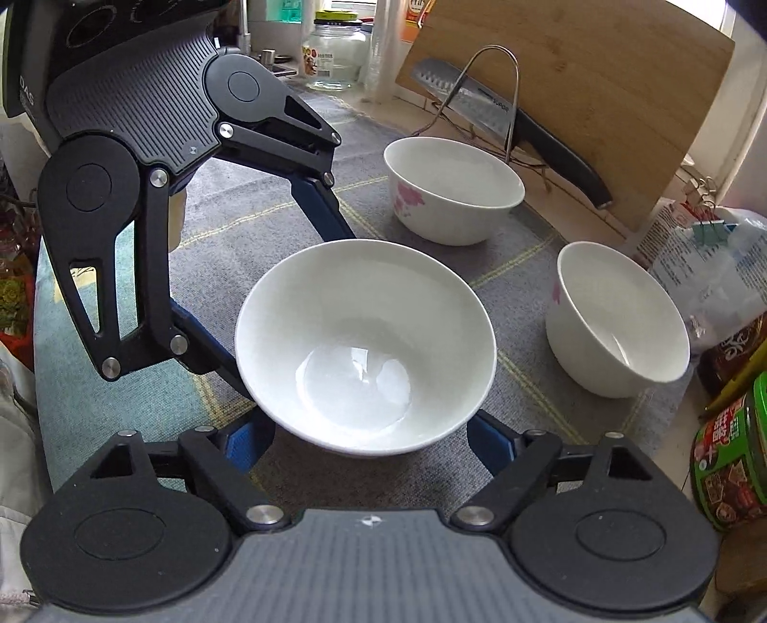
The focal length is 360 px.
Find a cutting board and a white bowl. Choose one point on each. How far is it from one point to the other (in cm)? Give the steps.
Cutting board: pixel (621, 78), depth ≈ 20.2 cm
White bowl: pixel (363, 344), depth ≈ 16.6 cm
Offset across the image ≈ 33.3 cm
Depth offset = 20.2 - 16.6 = 3.6 cm
Distance = √(offset across the image² + depth offset²) = √(33.3² + 3.6²) = 33.5 cm
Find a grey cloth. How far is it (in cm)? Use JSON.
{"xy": [243, 221], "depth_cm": 26.0}
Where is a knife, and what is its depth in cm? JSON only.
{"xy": [475, 102], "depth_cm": 31.7}
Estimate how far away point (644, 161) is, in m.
0.22
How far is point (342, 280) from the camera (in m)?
0.16
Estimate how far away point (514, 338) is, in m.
0.22
